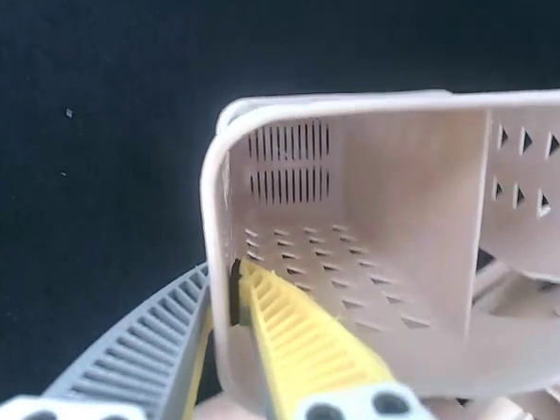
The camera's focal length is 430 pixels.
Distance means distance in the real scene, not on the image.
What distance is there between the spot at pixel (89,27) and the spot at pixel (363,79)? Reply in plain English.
They're about 15.4 centimeters apart.
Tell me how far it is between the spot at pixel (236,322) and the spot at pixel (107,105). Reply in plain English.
About 16.6 centimeters apart.
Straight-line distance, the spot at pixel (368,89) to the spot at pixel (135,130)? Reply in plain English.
That's roughly 13.6 centimeters.
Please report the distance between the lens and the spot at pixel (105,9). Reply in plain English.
22.7 centimeters or so.
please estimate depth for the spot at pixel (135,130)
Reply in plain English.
Maybe 23.5 centimeters.
